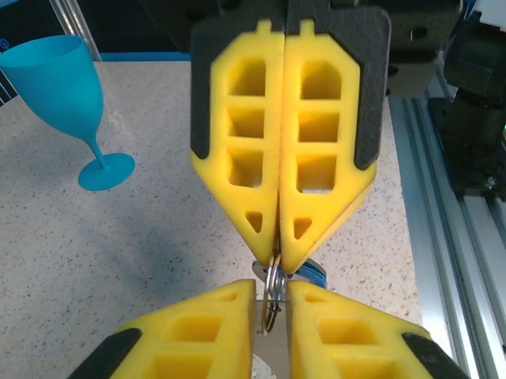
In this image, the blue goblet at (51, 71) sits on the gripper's left.
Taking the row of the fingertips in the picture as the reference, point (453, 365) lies below it.
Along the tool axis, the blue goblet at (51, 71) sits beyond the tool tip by 24.5 cm.
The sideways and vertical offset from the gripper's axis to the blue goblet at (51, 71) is 20.9 cm to the left and 2.6 cm up.
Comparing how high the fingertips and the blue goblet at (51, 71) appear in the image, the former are lower.
